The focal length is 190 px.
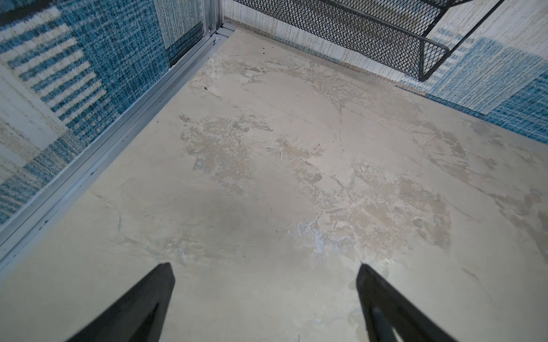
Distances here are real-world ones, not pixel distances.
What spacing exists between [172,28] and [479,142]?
60.4cm

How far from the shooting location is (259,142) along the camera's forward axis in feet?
0.90

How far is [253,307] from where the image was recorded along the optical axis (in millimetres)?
180

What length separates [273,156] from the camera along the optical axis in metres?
0.27

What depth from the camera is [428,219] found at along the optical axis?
0.838ft

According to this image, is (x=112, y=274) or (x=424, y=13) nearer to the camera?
(x=112, y=274)

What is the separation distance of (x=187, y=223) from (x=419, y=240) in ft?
0.92

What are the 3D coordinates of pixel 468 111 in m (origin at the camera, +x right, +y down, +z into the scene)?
(0.454, -0.111, 0.422)

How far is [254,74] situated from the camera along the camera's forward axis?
347 millimetres

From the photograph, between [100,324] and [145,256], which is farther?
[145,256]

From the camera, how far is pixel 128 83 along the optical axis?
0.31m

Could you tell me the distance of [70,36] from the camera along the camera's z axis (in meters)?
0.22

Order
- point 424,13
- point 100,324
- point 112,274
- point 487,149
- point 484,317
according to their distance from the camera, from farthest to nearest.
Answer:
1. point 487,149
2. point 424,13
3. point 484,317
4. point 112,274
5. point 100,324

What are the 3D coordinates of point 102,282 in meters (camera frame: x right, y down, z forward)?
(-0.144, 0.099, 0.172)

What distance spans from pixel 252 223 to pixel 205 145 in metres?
0.12

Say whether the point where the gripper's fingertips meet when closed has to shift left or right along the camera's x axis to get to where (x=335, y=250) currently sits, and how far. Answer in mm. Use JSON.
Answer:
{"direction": "right", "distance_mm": 83}

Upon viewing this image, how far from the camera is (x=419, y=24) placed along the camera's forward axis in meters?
0.32

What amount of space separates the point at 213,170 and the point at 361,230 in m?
0.19

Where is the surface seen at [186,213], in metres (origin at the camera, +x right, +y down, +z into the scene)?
(-0.085, 0.050, 0.212)

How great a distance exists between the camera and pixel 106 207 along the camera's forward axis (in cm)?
20.3

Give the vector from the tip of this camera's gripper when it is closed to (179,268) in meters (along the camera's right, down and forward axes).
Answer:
(-0.080, 0.043, 0.092)

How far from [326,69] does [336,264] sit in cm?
33.9

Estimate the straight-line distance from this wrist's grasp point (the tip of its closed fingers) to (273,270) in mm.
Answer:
115

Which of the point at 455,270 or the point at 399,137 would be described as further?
the point at 399,137

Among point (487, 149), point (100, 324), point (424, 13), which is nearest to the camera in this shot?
point (100, 324)

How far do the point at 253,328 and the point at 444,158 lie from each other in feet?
1.22

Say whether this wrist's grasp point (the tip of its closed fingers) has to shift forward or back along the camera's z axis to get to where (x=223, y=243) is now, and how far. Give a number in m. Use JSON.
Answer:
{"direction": "forward", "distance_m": 0.109}
